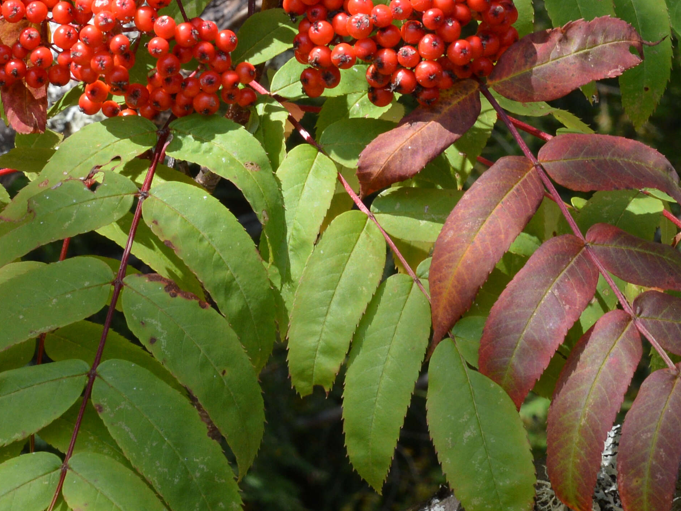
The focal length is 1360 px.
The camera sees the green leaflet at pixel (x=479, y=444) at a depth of 411 mm.
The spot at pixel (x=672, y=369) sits 396 mm from the camera.
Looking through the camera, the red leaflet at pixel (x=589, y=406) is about 397 mm away.
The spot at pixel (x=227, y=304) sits 433 mm from the camera.
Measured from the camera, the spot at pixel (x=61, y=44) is 460 mm away.
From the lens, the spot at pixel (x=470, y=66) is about 454 mm away.
